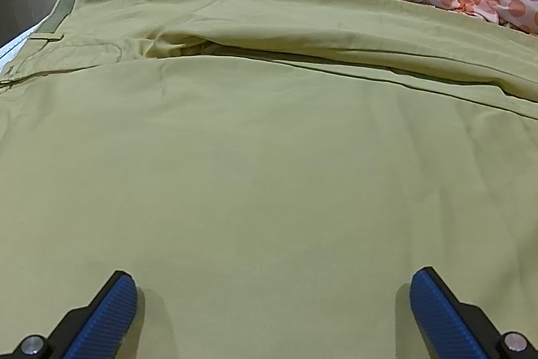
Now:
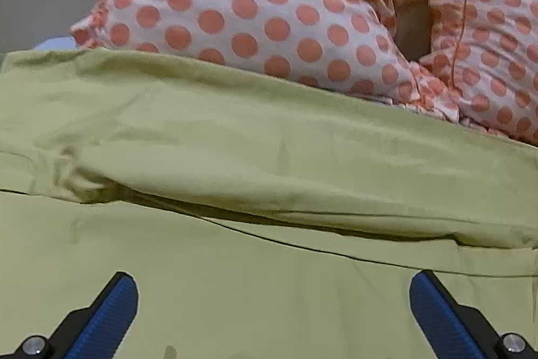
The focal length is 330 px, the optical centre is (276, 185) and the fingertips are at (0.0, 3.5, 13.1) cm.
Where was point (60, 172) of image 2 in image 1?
[144, 48]
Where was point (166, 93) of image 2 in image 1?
[230, 2]
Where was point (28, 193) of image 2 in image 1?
[115, 62]
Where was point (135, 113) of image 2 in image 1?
[207, 11]
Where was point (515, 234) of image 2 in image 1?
out of view
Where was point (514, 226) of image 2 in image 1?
out of view
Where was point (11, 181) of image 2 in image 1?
[98, 59]
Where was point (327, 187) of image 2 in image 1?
[379, 35]
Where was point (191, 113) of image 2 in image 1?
[255, 10]
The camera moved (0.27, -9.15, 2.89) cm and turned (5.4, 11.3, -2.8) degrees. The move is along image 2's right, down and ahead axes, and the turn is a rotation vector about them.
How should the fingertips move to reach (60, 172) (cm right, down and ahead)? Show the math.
In image 1: (144, 48)
Lens distortion: too large to triangulate
Depth: about 20.0 cm
Right of the camera: about -15.6 cm
Down from the camera: about -1.0 cm
From the fingertips = (right, down, depth) - fingertips = (-15.6, -1.0, 20.0) - (0.0, 3.5, 13.1) = (-15.6, -4.5, 6.9) cm
Between the fingers? no
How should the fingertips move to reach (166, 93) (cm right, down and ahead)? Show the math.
In image 1: (230, 2)
Lens distortion: too large to triangulate
Depth: about 30.4 cm
Right of the camera: about -10.9 cm
Down from the camera: about -9.2 cm
From the fingertips = (right, down, depth) - fingertips = (-10.9, -9.2, 30.4) - (0.0, 3.5, 13.1) = (-10.9, -12.7, 17.3) cm
Between the fingers? no
